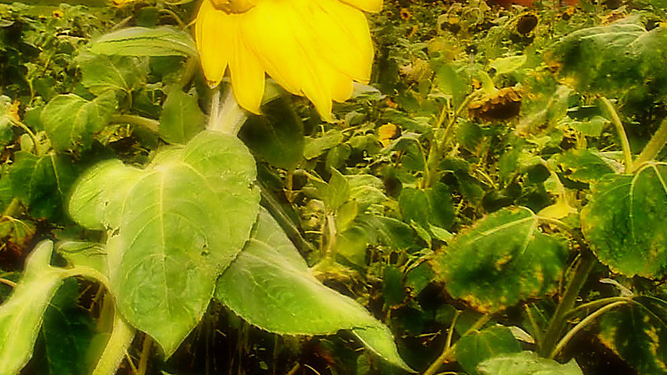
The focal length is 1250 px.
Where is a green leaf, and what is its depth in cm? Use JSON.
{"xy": [182, 233], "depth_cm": 60.4}
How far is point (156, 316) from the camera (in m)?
0.588
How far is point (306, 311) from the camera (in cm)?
62.0
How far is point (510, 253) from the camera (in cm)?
90.9
